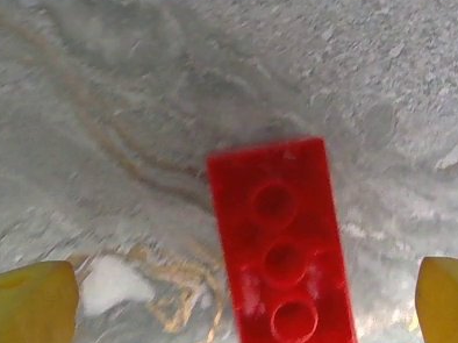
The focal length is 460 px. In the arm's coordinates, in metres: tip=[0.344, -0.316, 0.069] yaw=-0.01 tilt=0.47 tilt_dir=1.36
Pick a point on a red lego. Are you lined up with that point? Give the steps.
Red lego: pixel (285, 257)
Spot straight below the gripper: (234, 247)
Offset right in the picture ≈ 0.013 m
Offset up in the picture ≈ -0.003 m
Picture right, in the arm's axes = (cos(yaw), sin(yaw)) = (cos(-0.01), sin(-0.01)) = (1.000, -0.010)
Picture up, in the arm's axes = (-sin(yaw), cos(yaw)) = (0.010, 1.000)
Move = offset right × picture right + offset up × picture up = 0.013 × (1.000, -0.010) + (-0.003) × (0.010, 1.000) = (0.013, -0.003) m
New position = tip + move = (0.344, -0.316) + (0.013, -0.003) = (0.357, -0.319) m
Distance to move = √(0.013² + (-0.003)²) = 0.013 m
Lined up (within 0.02 m)? 0.013 < 0.02, so yes
